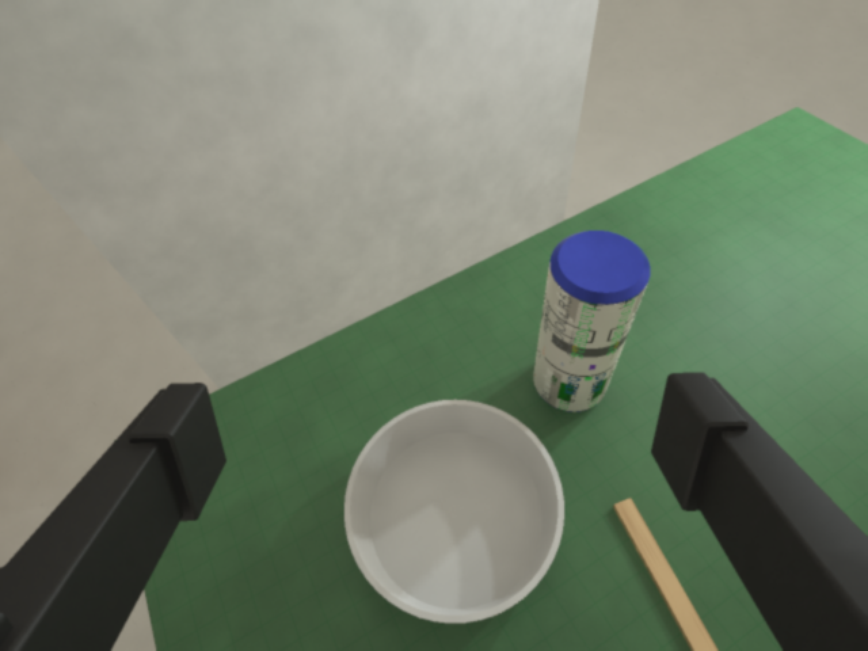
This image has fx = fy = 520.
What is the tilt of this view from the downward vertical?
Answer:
36°.
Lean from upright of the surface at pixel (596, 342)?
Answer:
0°.
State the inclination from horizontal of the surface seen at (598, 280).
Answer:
0°.
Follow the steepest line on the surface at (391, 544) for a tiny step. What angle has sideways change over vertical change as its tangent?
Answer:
90°.
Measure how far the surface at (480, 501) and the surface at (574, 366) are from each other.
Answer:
11 centimetres.
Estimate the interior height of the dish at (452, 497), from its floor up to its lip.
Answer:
3 centimetres.
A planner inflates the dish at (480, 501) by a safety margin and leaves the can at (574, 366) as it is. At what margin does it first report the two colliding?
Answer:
4 centimetres.
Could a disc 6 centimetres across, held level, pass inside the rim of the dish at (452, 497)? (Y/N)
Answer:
Y.
